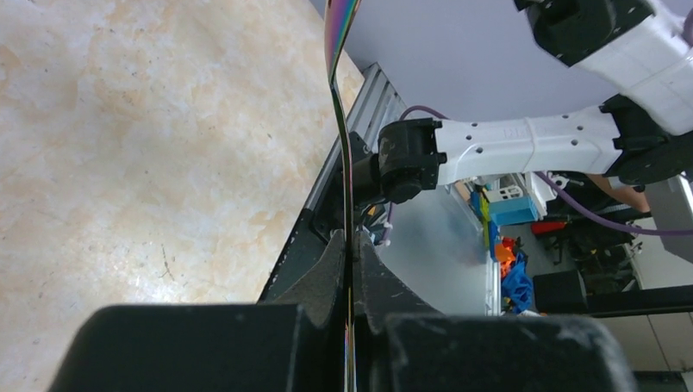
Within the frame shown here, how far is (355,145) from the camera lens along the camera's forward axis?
574 mm

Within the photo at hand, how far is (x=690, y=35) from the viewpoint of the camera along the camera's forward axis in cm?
28.1

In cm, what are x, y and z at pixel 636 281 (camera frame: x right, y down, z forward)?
(289.4, 85.1, 364.1)

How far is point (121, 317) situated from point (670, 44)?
0.377 metres

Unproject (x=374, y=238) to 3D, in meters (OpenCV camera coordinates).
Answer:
(0.041, 0.062, 0.550)

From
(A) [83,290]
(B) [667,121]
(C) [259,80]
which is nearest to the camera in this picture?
(A) [83,290]

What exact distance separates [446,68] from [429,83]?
1.74 inches

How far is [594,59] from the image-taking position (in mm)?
276

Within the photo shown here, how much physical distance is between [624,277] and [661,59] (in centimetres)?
439.0

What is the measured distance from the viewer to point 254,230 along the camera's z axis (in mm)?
394

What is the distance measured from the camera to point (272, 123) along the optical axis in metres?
0.460

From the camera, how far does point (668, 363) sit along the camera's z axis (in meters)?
3.016

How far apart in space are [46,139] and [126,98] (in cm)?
7.4

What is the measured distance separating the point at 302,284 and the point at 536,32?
25.4 cm

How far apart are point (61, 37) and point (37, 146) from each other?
9.8 centimetres

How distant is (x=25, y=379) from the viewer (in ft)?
0.756

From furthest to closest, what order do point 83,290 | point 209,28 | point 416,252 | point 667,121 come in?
point 416,252 > point 209,28 > point 667,121 > point 83,290

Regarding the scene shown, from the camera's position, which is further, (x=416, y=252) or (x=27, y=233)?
(x=416, y=252)

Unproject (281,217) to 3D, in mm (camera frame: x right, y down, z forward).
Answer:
(-74, 25, 429)

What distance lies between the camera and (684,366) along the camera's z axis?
9.683 feet

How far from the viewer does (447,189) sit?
0.814m

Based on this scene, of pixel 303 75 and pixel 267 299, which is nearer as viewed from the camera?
pixel 267 299

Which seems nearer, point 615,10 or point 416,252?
point 615,10
